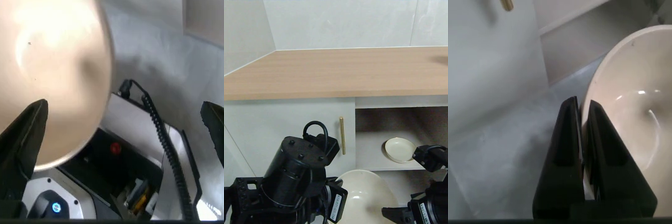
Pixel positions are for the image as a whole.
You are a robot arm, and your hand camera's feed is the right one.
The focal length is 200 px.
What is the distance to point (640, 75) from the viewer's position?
0.160 meters

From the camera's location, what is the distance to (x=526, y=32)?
0.305 metres

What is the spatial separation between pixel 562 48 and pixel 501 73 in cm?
30.6

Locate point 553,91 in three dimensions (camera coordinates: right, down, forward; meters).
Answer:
(-0.022, -0.076, 0.737)

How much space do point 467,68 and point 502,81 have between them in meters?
0.106

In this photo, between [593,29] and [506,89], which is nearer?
[506,89]

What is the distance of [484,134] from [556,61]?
0.348 meters

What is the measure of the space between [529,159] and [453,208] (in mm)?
262

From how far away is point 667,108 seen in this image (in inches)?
6.75

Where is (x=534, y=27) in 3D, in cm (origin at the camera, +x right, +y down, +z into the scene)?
(-3.7, -12.6, 30.3)

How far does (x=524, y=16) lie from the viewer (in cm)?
27.1

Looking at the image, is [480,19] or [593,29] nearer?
[480,19]

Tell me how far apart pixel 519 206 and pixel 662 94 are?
0.642 meters

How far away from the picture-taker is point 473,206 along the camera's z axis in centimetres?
66.5

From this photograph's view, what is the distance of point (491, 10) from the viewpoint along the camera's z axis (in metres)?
0.237

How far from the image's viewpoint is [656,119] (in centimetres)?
17.4

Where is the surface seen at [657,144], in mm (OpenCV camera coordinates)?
(86, 29, 173)

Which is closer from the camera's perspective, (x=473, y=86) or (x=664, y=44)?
(x=664, y=44)

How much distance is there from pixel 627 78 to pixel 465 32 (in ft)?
0.649

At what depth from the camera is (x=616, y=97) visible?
0.540 feet

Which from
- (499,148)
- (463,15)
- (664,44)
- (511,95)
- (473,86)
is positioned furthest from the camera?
(499,148)

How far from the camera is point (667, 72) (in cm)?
15.9

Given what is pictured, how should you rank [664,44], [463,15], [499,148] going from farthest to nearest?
[499,148]
[463,15]
[664,44]
